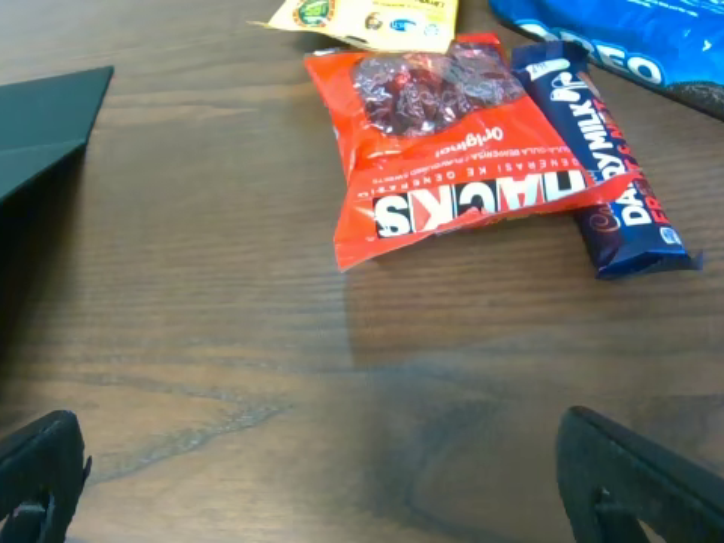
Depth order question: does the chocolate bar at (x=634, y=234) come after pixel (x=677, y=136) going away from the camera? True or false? false
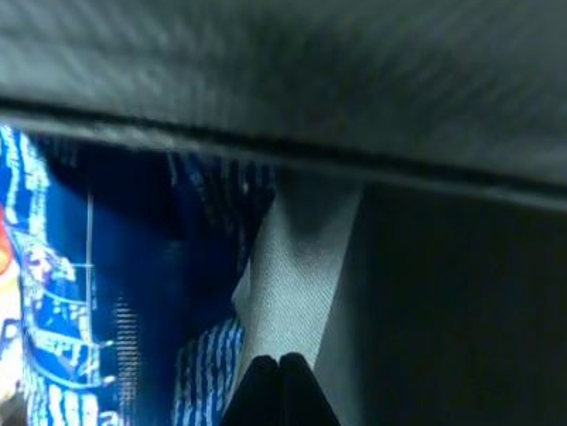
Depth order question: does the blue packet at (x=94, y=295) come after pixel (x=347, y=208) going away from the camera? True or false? false
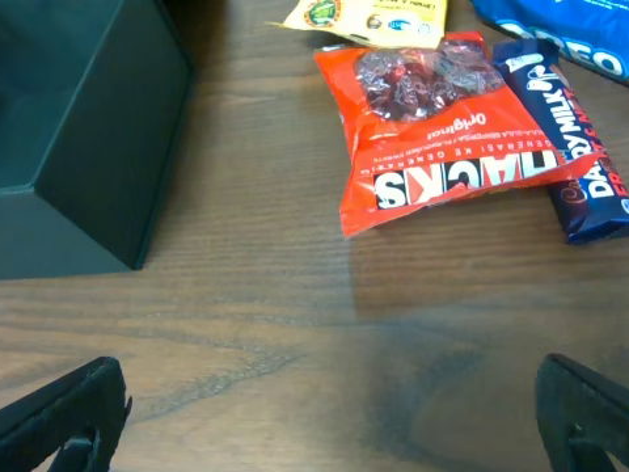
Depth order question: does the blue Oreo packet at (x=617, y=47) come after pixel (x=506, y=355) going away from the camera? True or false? true
